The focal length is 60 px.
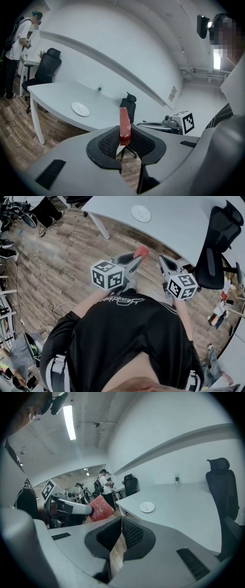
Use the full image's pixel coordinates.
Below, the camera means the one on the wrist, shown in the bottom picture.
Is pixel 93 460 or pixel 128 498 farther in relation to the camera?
pixel 93 460

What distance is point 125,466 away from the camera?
193.8cm

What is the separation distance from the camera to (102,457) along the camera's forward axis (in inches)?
108.21

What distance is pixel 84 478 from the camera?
4.740m

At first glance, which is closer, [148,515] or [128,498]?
[148,515]

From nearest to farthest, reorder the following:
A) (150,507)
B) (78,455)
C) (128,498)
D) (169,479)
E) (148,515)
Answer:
(148,515), (150,507), (128,498), (169,479), (78,455)

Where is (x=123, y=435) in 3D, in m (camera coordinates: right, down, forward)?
(0.043, -1.619, 1.370)

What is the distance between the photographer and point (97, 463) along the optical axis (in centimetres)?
264.9

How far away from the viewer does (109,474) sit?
10.292 feet

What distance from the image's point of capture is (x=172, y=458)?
2.456 feet

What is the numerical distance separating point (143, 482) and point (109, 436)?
8.282 feet

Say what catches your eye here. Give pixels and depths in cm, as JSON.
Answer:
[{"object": "plate", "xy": [147, 506], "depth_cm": 47.8}]

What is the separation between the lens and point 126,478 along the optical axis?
1.913 meters

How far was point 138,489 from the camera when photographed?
181.7 cm

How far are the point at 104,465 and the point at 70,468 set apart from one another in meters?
1.803

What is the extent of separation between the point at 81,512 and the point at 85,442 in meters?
3.414

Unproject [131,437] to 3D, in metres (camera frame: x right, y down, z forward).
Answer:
(0.224, -1.348, 1.185)

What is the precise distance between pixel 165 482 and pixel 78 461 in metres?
3.452
